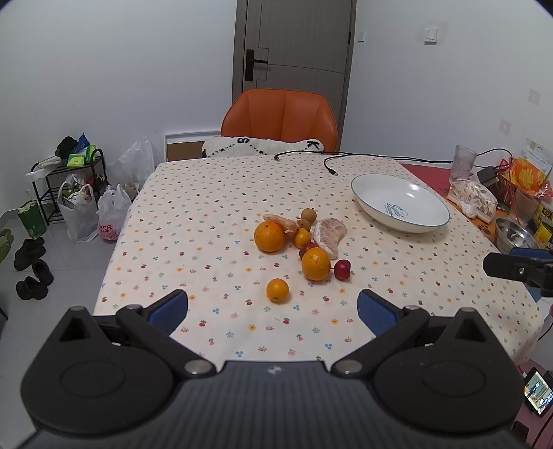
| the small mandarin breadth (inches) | 1.0 |
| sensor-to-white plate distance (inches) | 14.5 |
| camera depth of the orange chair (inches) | 39.9 |
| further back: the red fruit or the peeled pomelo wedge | peeled pomelo wedge |
